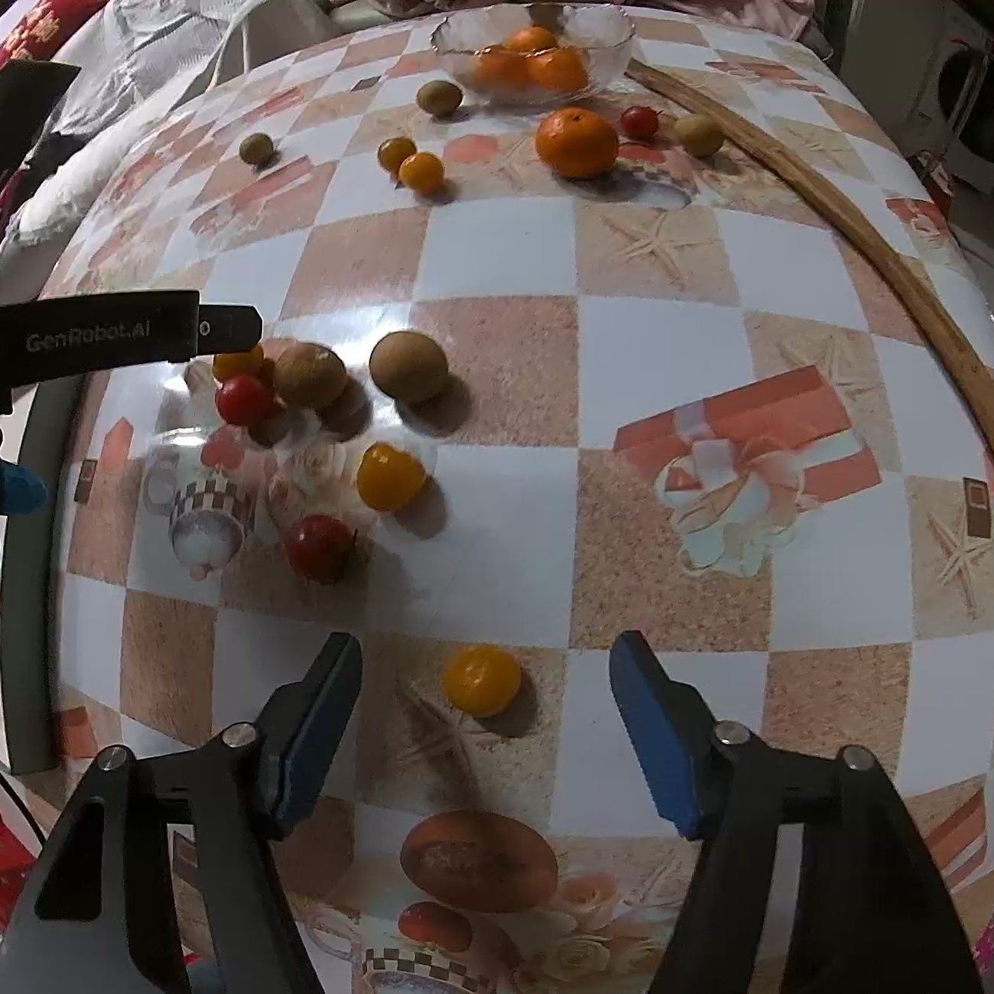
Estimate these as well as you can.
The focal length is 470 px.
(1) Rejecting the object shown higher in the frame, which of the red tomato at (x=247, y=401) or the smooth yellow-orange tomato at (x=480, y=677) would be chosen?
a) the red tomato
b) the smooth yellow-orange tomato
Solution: b
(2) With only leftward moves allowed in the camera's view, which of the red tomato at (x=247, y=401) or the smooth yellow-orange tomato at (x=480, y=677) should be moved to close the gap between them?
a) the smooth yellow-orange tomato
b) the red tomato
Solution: a
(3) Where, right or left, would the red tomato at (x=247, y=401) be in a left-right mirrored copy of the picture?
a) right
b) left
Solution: a
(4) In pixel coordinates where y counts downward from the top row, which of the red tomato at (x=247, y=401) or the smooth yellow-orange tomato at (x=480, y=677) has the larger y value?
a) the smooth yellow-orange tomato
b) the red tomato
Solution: a
